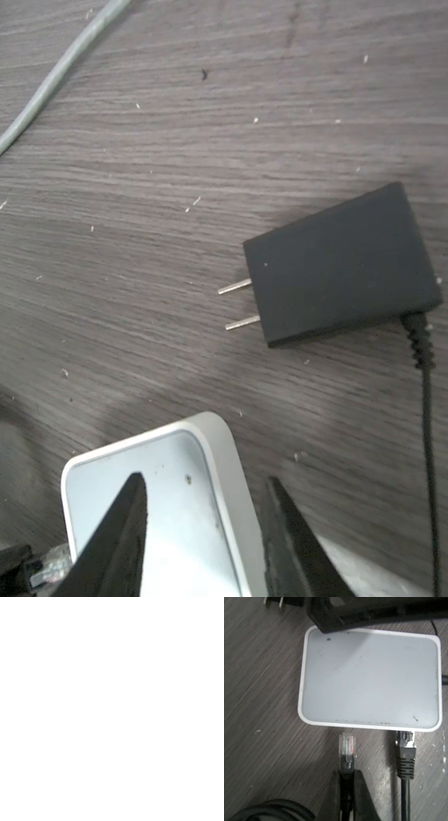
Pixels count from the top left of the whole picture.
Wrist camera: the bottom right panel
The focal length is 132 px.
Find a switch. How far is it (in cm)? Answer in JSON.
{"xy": [369, 679], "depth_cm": 9.7}
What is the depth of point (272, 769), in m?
0.107
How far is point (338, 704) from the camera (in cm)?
9.3
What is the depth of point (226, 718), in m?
0.110
